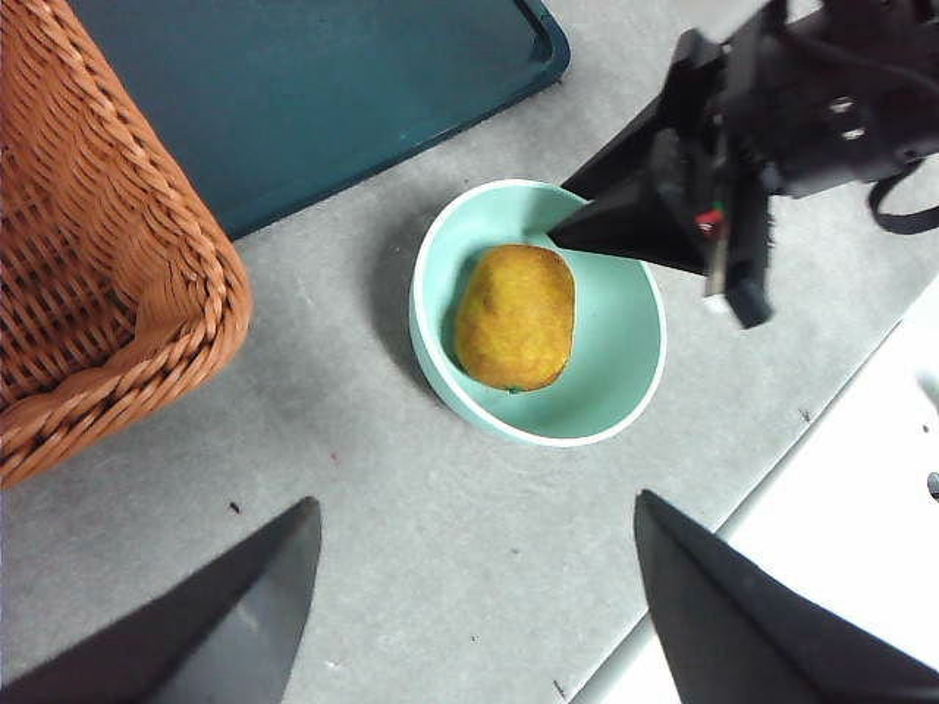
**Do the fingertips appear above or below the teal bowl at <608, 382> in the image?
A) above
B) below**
B) below

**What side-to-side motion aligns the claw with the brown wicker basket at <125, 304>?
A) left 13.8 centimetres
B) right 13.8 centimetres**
A) left 13.8 centimetres

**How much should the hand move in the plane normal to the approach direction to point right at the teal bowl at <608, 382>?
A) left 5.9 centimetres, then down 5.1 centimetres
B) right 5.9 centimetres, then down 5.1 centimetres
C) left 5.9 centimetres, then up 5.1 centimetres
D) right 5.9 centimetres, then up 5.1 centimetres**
B) right 5.9 centimetres, then down 5.1 centimetres

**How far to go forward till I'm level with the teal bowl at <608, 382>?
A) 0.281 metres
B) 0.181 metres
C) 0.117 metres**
B) 0.181 metres

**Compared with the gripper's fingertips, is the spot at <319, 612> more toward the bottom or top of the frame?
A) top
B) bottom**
B) bottom

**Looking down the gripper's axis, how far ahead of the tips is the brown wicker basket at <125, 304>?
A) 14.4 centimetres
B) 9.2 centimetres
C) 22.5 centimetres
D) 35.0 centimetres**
A) 14.4 centimetres

